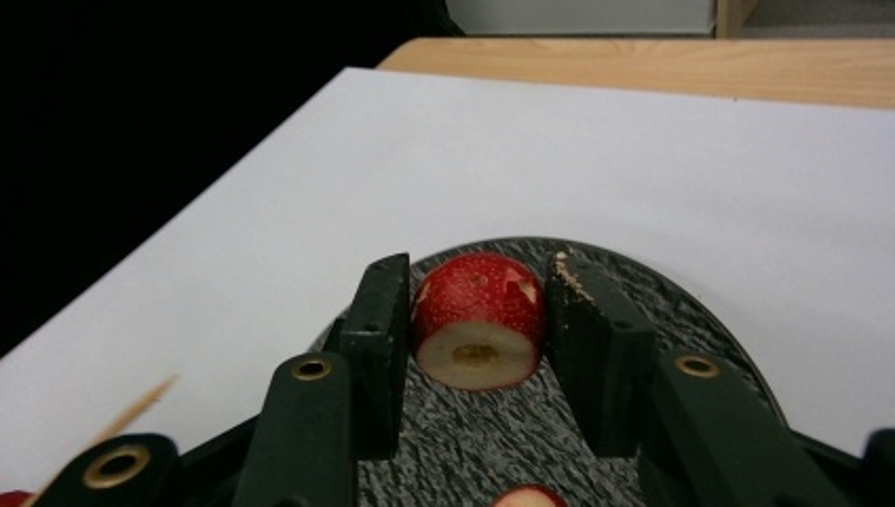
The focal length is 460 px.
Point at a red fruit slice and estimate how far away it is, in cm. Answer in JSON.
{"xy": [480, 313], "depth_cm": 9.1}
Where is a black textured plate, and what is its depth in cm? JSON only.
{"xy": [486, 440], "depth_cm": 18.8}
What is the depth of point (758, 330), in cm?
18.3
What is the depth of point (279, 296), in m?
0.314
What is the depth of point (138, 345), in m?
0.342
